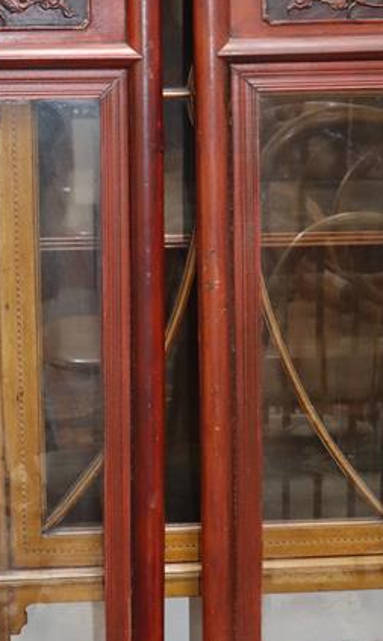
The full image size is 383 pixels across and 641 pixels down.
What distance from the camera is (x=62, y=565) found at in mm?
1842

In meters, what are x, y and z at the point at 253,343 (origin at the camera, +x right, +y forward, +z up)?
(0.08, 1.82, -0.03)

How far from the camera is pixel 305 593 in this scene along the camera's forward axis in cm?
187

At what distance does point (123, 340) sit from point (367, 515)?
1.40 ft

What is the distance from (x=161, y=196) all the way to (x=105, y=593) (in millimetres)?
533

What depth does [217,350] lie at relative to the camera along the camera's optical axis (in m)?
1.79

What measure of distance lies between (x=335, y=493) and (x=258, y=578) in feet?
0.53

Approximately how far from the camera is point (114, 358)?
1.79 meters

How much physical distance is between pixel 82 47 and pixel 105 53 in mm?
29

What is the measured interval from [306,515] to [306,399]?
0.16 metres

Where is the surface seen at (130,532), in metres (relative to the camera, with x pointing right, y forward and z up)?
(-0.08, 1.81, -0.28)

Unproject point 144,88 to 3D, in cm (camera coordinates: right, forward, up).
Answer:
(-6, 174, 29)

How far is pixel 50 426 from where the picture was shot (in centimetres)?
183

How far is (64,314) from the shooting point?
1.81 metres

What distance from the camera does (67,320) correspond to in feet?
5.95

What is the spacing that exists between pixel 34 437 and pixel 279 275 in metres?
0.39

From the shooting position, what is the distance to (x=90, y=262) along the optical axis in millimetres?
1800

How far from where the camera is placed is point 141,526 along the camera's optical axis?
1.80 metres
